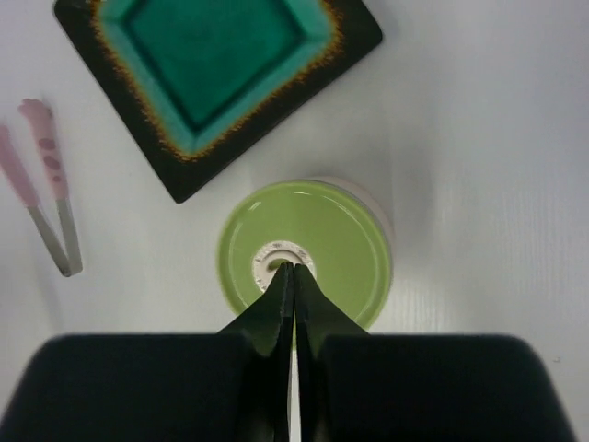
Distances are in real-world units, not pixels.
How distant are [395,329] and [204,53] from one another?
0.275m

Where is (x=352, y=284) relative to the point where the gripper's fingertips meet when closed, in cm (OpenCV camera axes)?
(3.6, 1.8, 7.8)

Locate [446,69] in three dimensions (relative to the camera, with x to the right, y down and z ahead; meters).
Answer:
(0.105, -0.109, 0.252)

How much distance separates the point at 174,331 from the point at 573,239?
35.3 centimetres

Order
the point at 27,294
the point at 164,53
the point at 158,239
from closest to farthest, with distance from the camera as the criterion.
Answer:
the point at 164,53, the point at 158,239, the point at 27,294

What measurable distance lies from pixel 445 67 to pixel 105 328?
412 mm

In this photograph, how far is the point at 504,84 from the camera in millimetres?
244

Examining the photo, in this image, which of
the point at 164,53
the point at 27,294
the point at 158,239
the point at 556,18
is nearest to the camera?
the point at 556,18

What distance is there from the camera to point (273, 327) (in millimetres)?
82

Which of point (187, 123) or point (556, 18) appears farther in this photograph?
point (187, 123)

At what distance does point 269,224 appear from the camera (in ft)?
0.770

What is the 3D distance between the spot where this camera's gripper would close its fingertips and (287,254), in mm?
86

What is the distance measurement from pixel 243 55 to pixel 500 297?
0.894ft

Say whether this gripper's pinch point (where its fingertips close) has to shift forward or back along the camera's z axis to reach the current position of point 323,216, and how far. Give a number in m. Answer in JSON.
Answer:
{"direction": "forward", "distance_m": 0.075}

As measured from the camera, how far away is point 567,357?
0.870ft

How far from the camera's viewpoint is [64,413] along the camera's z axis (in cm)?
2.9

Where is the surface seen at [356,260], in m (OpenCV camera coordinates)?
(0.036, 0.022, 0.223)

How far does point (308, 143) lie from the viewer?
29.0 cm

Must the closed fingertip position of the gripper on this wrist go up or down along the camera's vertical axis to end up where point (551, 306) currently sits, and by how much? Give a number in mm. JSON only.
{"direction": "down", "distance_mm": 40}

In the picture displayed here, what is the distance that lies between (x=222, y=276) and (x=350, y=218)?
95 millimetres

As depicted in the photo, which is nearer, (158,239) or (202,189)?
(202,189)

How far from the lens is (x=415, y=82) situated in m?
0.259

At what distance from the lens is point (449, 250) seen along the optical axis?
0.902 ft

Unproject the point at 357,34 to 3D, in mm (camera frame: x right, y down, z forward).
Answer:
(41, -131, 246)

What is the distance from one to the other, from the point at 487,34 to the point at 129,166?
0.316 meters

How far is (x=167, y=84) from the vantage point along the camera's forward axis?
0.998 feet

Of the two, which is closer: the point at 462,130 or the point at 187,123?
the point at 462,130
